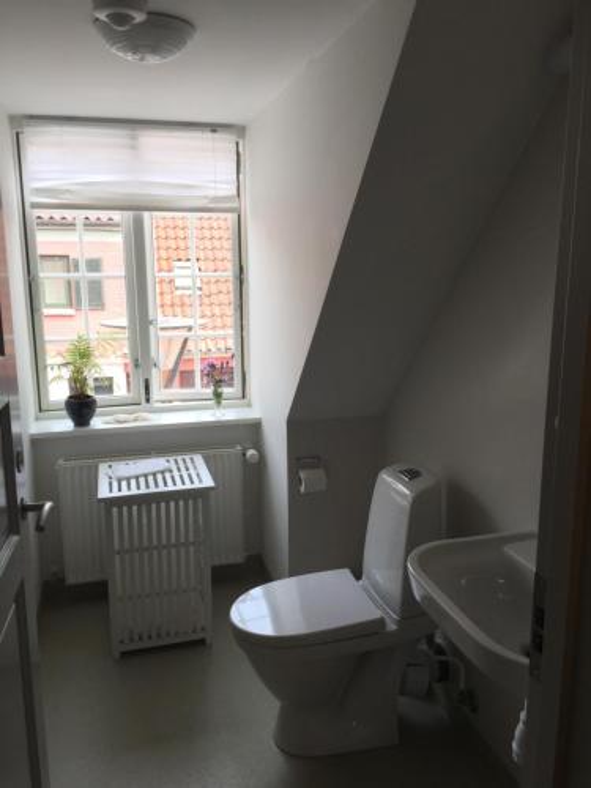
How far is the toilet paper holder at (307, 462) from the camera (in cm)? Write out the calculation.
Edge pixels: (296, 463), (322, 460)
Physical size ≈ 11.0 cm
Size in pixels = √((322 − 296)² + (463 − 460)²) = 26 px
Focal length ≈ 640 px
Depth = focal length × physical size / size in pixels = 640 × 11.0 / 26 = 270.8 cm
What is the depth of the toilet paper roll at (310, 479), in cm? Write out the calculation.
Edge pixels: (298, 480), (327, 480)
Physical size ≈ 11.9 cm
Size in pixels = 327 − 298 = 29 px
Depth = focal length × physical size / size in pixels = 640 × 11.9 / 29 = 262.6 cm
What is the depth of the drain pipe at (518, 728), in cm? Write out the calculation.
Edge pixels: (525, 700), (518, 765)
Physical size ≈ 13.0 cm
Size in pixels = √((525 − 518)² + (765 − 700)²) = 65 px
Depth = focal length × physical size / size in pixels = 640 × 13.0 / 65 = 128.0 cm
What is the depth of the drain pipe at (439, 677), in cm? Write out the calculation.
Edge pixels: (439, 633), (439, 703)
Physical size ≈ 24.3 cm
Size in pixels = 703 − 633 = 70 px
Depth = focal length × physical size / size in pixels = 640 × 24.3 / 70 = 222.2 cm
